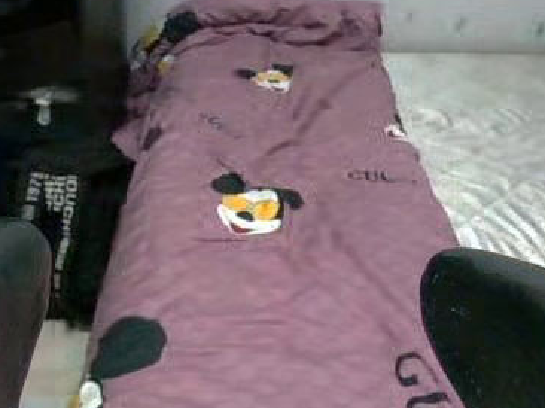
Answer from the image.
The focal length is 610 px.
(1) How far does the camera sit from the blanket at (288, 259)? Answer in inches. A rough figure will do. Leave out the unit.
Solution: 29
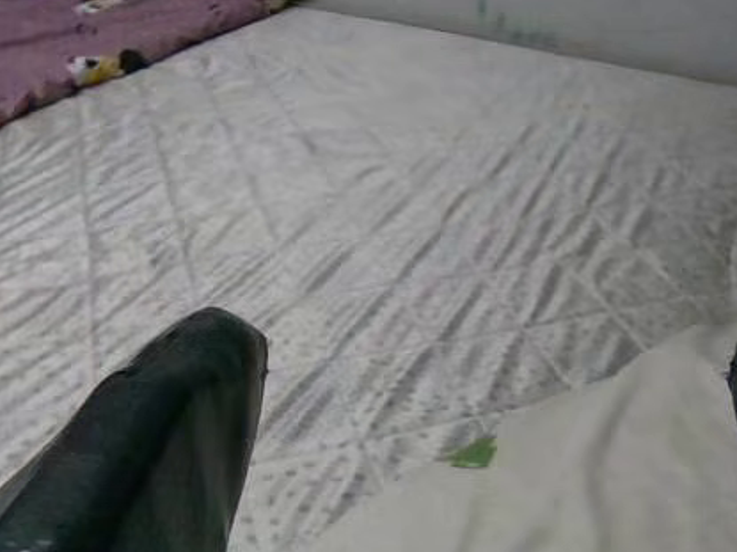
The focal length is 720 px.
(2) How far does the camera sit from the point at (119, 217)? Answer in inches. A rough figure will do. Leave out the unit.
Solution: 34
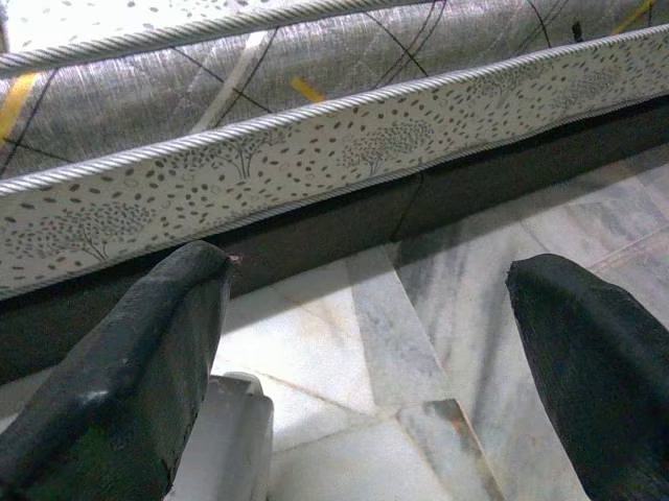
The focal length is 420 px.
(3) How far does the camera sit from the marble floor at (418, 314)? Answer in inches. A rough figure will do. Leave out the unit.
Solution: 26
